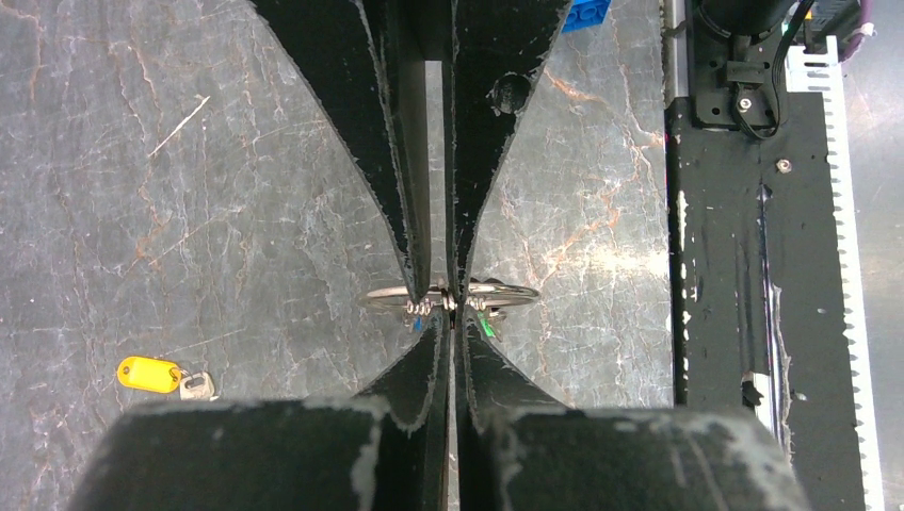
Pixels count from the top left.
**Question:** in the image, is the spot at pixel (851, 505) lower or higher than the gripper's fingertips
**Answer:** lower

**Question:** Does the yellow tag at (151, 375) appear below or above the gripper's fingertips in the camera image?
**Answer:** below

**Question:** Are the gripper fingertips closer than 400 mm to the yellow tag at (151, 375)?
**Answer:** yes

